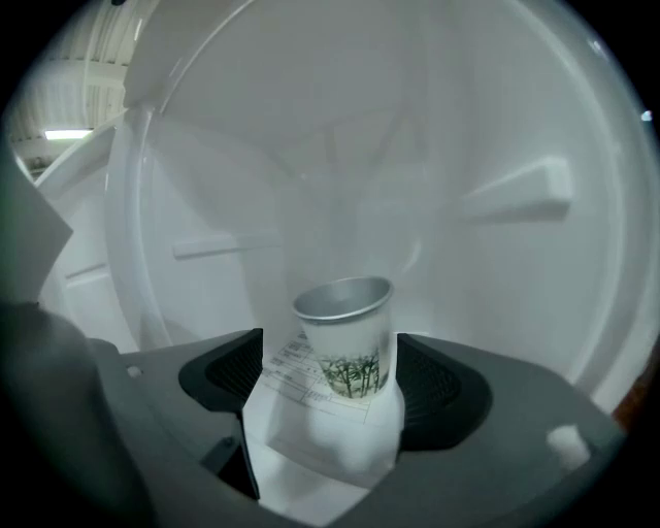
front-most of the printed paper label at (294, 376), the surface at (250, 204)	The printed paper label at (294, 376)
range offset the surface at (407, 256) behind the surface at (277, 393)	5.1 centimeters
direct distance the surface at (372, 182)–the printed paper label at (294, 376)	23.7 centimeters
